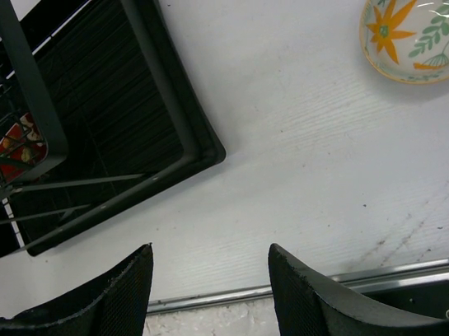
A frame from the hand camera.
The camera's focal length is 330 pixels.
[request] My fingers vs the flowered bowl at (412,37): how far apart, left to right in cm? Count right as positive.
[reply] 21.4
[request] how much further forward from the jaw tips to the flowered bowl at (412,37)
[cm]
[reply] 27.5
